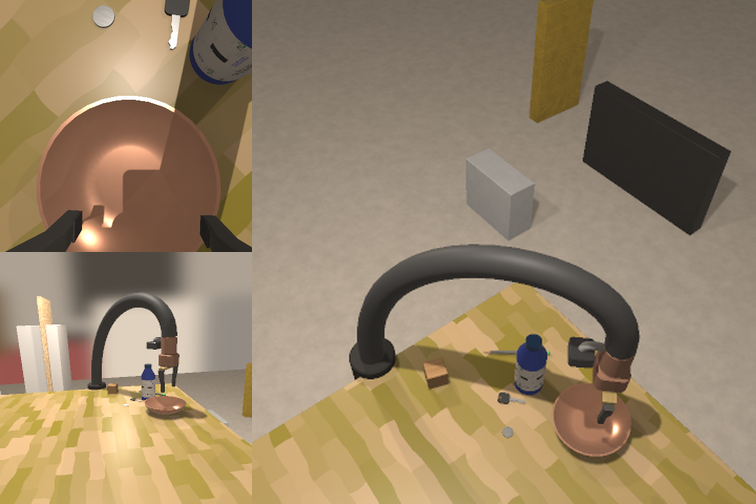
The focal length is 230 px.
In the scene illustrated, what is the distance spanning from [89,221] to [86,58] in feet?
0.480

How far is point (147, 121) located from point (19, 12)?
6.17 inches

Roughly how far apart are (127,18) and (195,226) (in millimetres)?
191

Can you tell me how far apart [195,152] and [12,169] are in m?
0.165

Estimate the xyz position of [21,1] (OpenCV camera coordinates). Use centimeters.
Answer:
(-9.6, -11.6, 21.8)

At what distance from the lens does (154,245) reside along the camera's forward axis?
0.192 m

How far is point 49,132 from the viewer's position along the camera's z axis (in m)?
0.214

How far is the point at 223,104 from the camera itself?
0.675 ft

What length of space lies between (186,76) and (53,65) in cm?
12.3

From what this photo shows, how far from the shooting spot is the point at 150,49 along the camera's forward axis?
0.211 metres

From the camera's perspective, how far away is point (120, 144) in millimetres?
206

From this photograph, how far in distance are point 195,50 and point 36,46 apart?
0.144 meters

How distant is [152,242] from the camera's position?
0.193 m

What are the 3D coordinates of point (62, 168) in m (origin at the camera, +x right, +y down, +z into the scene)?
(-0.053, 0.036, 0.196)

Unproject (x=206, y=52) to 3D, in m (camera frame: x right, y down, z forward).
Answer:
(0.059, -0.054, 0.165)

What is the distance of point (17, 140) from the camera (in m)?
0.216

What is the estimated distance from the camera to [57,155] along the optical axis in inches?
7.50

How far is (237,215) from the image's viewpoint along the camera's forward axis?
0.203 metres
